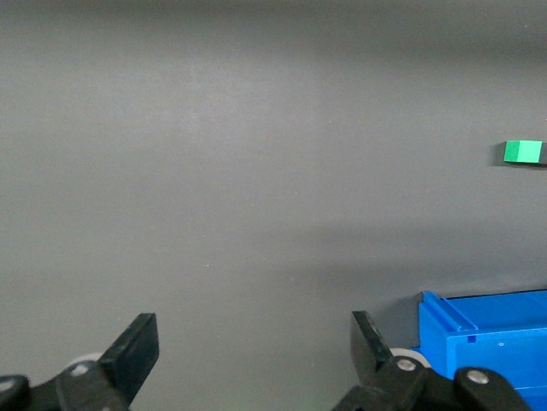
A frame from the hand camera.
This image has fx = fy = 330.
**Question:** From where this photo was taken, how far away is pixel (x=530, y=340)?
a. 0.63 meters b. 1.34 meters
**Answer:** a

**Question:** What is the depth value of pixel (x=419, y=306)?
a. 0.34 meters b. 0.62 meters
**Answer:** b

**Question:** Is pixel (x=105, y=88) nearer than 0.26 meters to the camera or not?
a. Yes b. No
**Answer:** b

